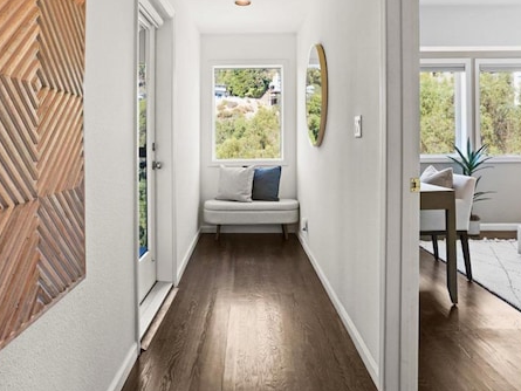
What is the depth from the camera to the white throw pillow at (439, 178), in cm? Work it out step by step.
Opposite edges: (421, 174), (453, 178)
Real size across the view ≈ 25.5 cm
Apparent size = √((453 − 421)² + (178 − 174)²) = 32 px
Focal length ≈ 460 px
Depth = focal length × real size / apparent size = 460 × 25.5 / 32 = 366.6 cm
